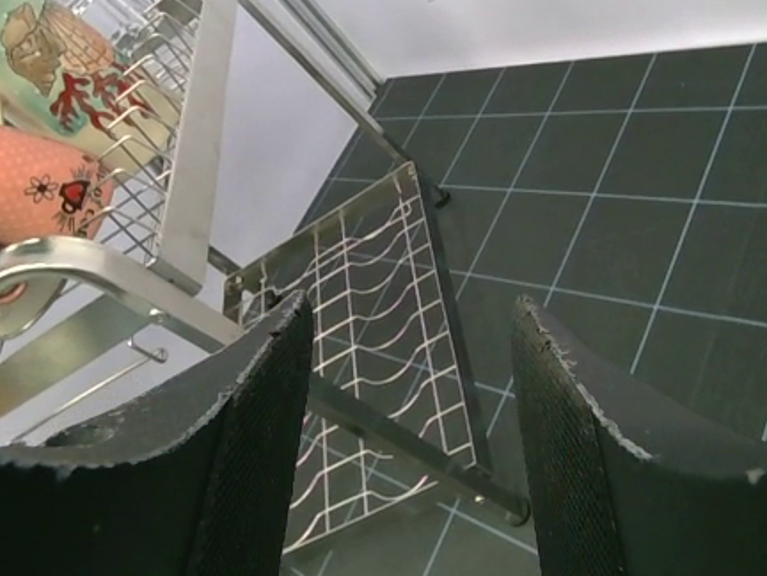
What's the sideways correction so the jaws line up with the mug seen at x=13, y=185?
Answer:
Left by 21.3 cm
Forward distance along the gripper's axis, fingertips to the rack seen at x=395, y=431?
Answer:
Roughly 9.9 cm
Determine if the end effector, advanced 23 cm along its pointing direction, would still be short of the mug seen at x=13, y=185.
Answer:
No
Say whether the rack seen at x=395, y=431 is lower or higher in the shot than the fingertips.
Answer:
Lower
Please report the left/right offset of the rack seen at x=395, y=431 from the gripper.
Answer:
Left by 1.6 cm
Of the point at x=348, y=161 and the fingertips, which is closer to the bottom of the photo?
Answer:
The fingertips
